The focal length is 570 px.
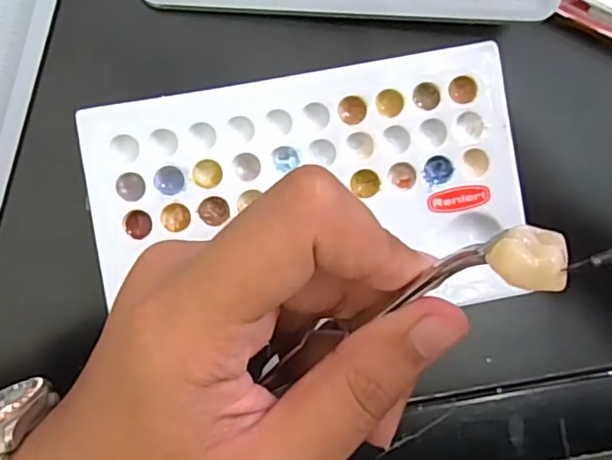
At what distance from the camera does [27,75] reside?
190 millimetres

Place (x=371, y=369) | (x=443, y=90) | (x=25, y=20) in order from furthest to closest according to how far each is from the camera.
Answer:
(x=443, y=90), (x=25, y=20), (x=371, y=369)

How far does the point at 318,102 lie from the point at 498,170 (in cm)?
7.0

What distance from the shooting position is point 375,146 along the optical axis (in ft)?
0.676

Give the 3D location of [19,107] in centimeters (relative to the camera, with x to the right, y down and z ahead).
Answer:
(-10.1, -4.3, 19.1)

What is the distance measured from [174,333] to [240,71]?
0.142 m

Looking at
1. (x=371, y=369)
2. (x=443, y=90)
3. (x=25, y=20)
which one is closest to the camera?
(x=371, y=369)

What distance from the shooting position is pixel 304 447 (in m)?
0.125

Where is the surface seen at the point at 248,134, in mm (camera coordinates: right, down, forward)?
(-20, -34, 200)

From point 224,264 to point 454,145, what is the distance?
0.416 ft

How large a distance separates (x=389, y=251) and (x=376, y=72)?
4.16 inches

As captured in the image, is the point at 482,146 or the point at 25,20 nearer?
the point at 25,20

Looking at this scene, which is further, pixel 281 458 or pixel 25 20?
pixel 25 20

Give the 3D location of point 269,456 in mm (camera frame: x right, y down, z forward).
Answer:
(-8, 47, 125)

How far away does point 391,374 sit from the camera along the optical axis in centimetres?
12.5

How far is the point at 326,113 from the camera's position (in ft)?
0.665

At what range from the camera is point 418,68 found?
20.6 cm

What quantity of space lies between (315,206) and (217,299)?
2.6cm

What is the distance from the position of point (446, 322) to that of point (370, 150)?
0.312ft

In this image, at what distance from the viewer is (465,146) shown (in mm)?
210

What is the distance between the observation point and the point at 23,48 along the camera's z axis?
0.186m

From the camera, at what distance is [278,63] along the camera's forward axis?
22.8 centimetres
